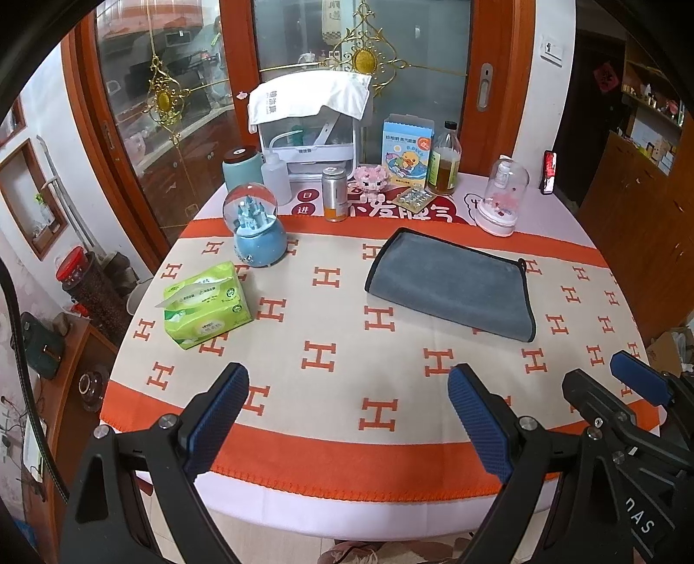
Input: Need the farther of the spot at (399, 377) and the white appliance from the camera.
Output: Of the spot at (399, 377) and the white appliance, the one farther from the camera is the white appliance.
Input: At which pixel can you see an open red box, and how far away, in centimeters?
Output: I can't find the open red box in this picture.
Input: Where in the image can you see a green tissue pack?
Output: (206, 306)
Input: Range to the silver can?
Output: From the viewpoint of this photo, the silver can is 52.0 cm away.
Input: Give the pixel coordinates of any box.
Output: (406, 150)
